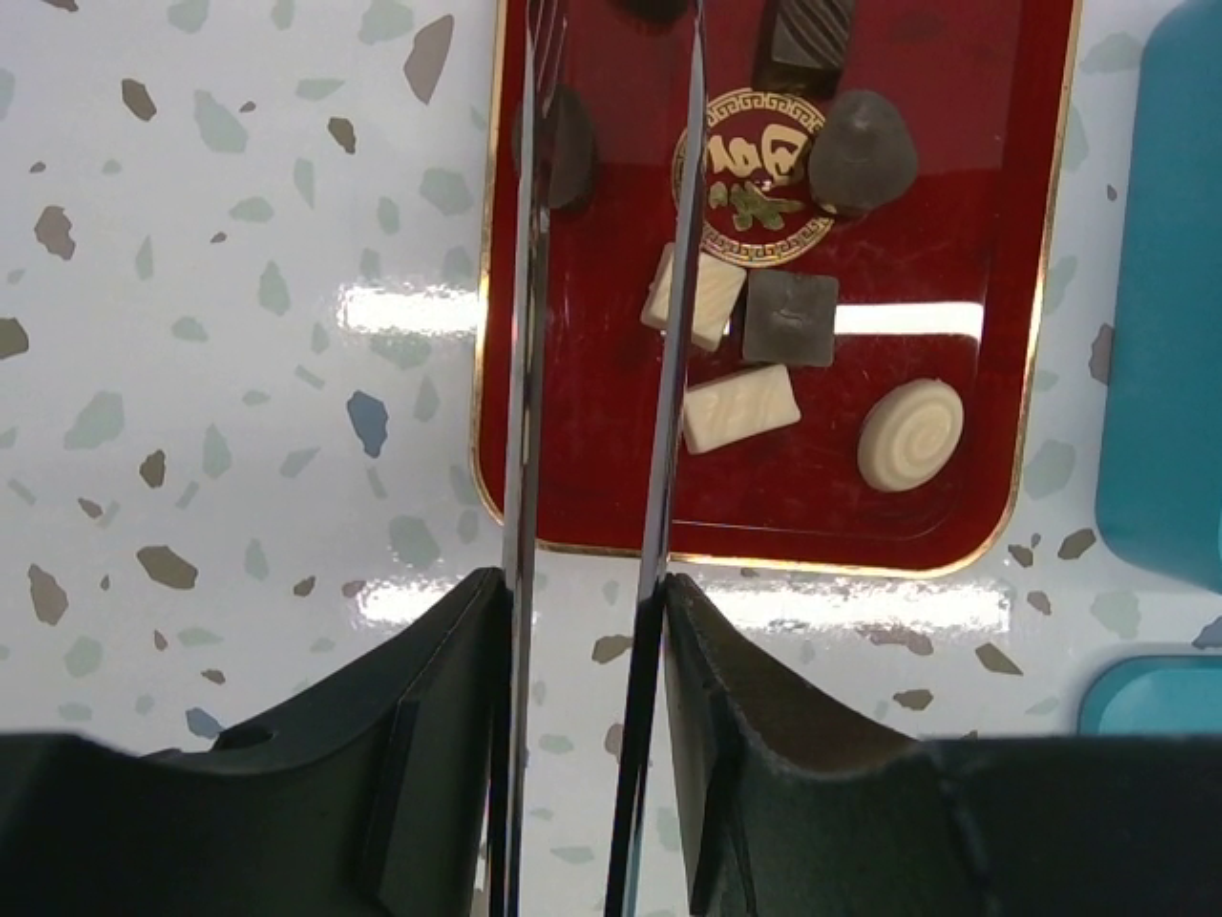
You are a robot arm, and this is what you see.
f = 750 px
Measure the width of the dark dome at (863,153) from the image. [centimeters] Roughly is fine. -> 3 cm
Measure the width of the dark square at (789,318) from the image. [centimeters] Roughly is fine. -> 3 cm
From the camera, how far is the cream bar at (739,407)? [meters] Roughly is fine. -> 0.23 m
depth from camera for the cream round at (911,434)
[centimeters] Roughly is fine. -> 23 cm
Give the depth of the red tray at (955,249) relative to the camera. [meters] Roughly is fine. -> 0.24 m
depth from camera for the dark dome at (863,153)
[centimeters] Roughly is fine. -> 21 cm
